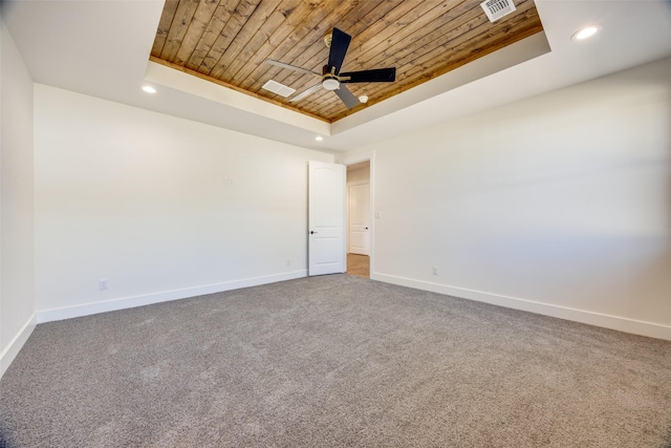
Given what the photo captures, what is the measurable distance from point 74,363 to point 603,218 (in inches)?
193

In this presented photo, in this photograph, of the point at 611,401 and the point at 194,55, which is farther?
the point at 194,55

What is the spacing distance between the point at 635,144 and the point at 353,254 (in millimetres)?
6424

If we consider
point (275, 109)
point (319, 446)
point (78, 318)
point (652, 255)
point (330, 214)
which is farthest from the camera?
point (330, 214)

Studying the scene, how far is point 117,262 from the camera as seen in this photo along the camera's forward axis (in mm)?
3154

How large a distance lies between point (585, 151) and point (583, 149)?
3cm

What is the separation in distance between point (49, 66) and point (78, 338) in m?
2.59

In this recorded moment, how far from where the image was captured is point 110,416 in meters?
1.42

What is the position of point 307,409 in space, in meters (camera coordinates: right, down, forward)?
(-0.16, 1.07, 1.47)

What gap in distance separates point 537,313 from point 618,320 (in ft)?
2.08

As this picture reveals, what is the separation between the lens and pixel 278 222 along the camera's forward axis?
4.70 m

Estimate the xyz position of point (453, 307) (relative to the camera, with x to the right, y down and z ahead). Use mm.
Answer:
(1472, 1047, 3186)

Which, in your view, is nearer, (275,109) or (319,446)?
(319,446)

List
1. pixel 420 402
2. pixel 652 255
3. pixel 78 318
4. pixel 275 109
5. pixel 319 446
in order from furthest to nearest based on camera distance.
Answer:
pixel 275 109 → pixel 78 318 → pixel 652 255 → pixel 420 402 → pixel 319 446

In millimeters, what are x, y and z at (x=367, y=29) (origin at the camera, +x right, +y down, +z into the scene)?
(296, -1796, 2363)

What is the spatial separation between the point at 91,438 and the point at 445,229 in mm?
3950

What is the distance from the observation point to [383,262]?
4.63m

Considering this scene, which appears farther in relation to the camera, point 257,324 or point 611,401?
point 257,324

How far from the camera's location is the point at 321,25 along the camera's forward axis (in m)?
2.28

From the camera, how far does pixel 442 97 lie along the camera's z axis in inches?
120

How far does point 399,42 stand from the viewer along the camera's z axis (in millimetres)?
2531

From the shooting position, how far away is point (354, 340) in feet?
7.66

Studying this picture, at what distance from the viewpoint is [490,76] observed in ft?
8.55
